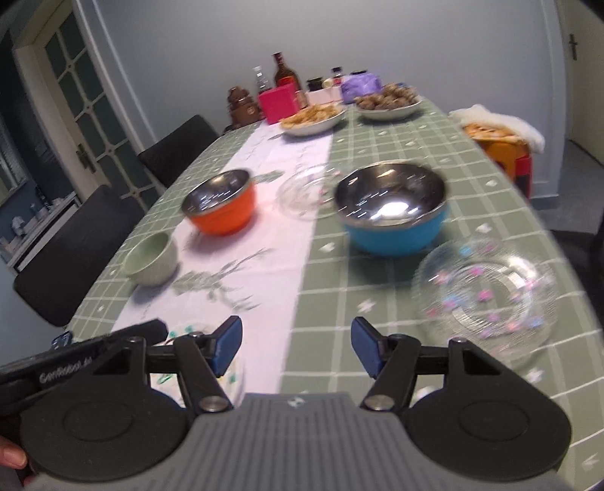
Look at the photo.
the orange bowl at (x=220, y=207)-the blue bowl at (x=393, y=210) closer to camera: The blue bowl
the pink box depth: 882mm
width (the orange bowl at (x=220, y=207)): 108mm
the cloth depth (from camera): 730mm
